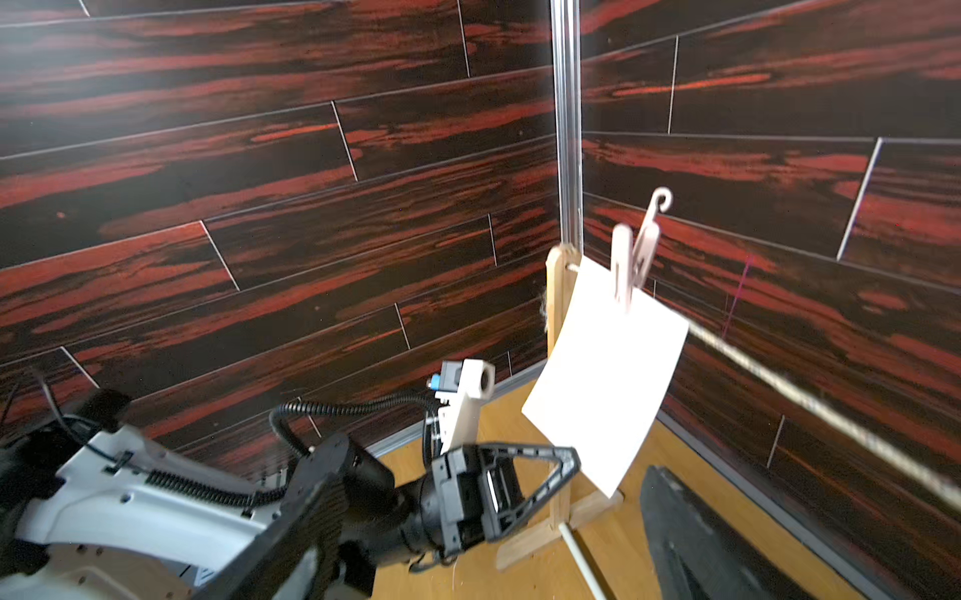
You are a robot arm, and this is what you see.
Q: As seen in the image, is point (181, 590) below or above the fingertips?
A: Below.
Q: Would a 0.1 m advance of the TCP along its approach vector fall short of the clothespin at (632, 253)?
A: Yes.
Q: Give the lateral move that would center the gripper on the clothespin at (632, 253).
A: Right by 9 cm.
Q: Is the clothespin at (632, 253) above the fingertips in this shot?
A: Yes.
